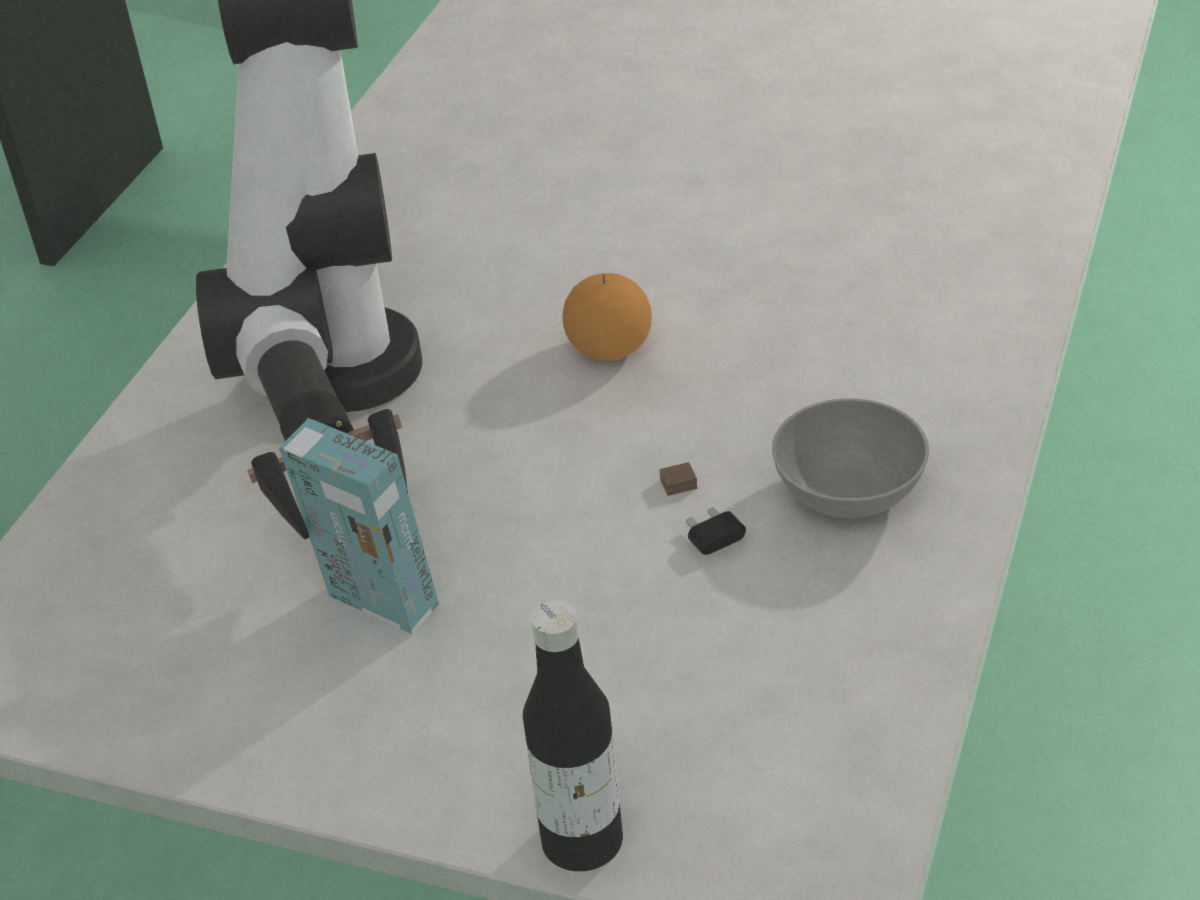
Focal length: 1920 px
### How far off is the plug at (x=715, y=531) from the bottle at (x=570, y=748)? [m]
0.36

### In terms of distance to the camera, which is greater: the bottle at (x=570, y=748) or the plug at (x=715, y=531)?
plug

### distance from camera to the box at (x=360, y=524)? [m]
1.49

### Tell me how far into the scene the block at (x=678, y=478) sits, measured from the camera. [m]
1.67

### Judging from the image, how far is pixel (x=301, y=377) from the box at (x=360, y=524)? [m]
0.20

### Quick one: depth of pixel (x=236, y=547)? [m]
1.66

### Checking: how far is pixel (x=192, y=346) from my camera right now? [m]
1.89

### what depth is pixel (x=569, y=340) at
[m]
1.81

